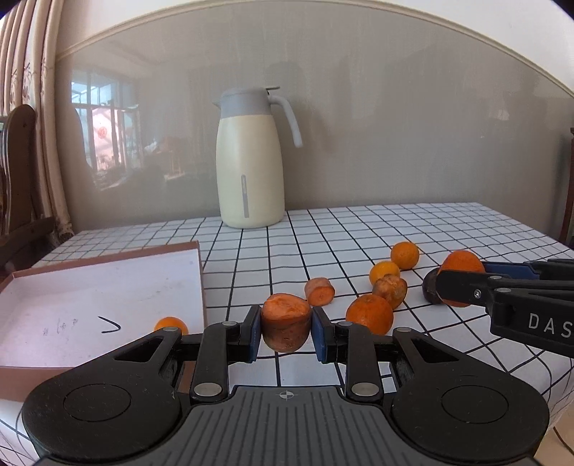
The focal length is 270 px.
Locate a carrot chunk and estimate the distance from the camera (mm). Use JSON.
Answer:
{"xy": [286, 324], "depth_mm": 133}

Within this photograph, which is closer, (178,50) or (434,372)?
(434,372)

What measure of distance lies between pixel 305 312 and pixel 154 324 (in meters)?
0.191

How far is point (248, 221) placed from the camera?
0.499 meters

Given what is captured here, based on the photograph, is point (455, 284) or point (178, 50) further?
point (178, 50)

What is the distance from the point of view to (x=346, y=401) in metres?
0.056

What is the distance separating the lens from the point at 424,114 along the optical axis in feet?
1.877

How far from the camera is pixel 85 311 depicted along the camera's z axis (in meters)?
0.256

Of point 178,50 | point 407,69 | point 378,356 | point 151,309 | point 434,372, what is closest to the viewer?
point 434,372

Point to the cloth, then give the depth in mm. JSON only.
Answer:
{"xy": [466, 229], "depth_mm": 453}

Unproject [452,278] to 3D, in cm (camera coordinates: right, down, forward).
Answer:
(10.1, 1.9, 14.0)

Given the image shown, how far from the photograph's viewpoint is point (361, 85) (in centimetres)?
54.3

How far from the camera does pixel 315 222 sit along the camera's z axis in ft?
1.741

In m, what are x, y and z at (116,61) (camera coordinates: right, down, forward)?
(-0.438, -0.481, 0.459)

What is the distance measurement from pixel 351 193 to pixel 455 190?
330 millimetres

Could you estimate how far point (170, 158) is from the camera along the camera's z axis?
57.6cm

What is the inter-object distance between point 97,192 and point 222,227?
40.4 centimetres

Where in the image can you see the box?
(197, 276)

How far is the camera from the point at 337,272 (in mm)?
340

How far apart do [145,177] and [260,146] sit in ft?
1.076
